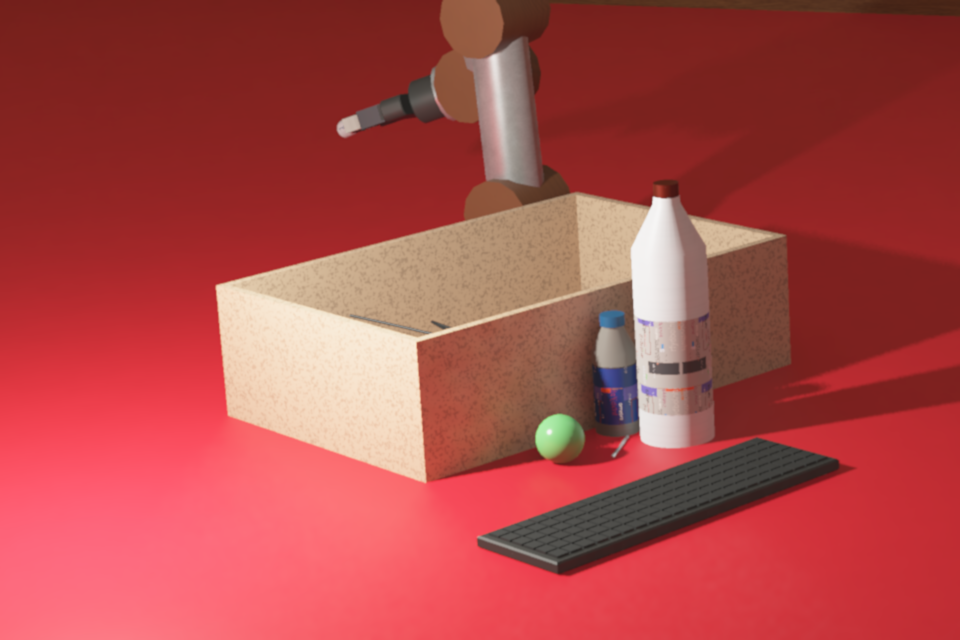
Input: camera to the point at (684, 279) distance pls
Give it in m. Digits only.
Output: 3.36
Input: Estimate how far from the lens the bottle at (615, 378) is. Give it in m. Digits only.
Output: 3.44
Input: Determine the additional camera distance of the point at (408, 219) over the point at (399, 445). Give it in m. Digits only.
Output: 1.22
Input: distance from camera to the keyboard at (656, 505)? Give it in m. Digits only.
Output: 3.17
